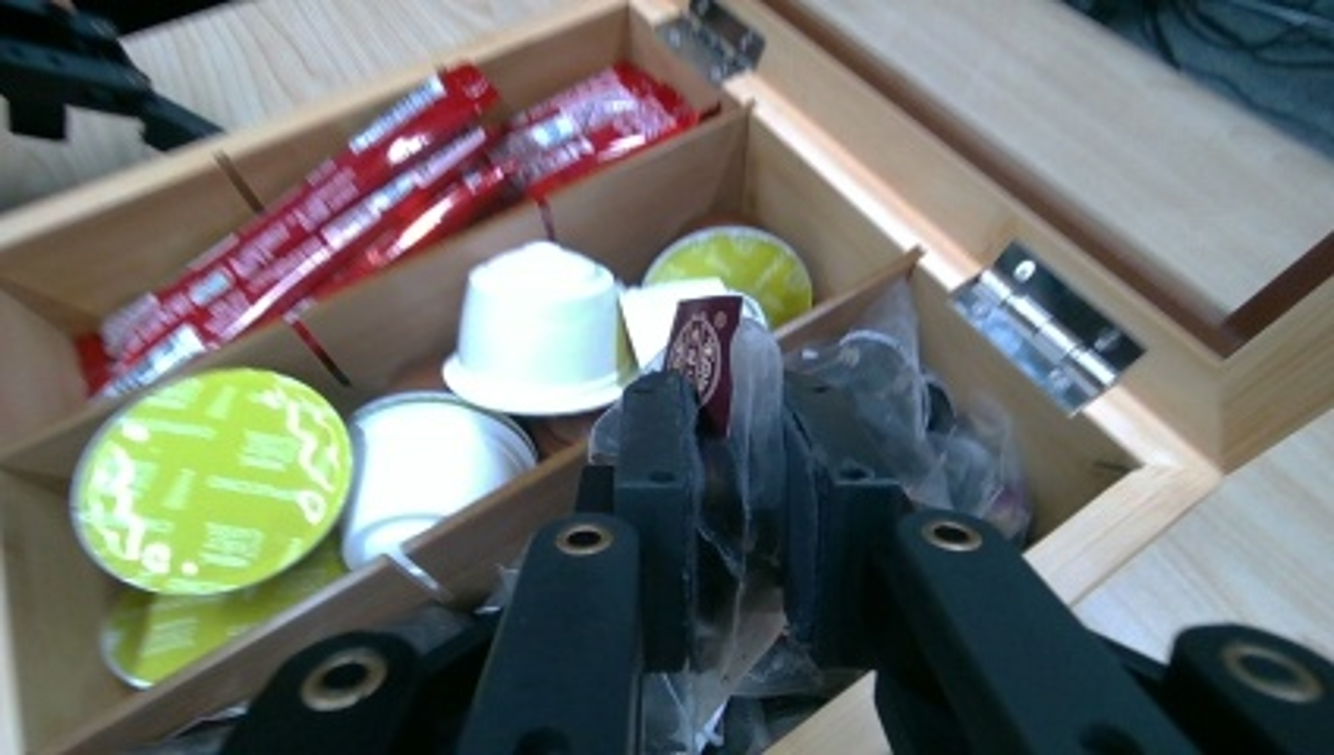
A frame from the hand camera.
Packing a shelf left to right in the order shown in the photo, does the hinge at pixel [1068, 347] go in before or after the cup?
After
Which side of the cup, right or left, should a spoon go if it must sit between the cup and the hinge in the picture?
Right
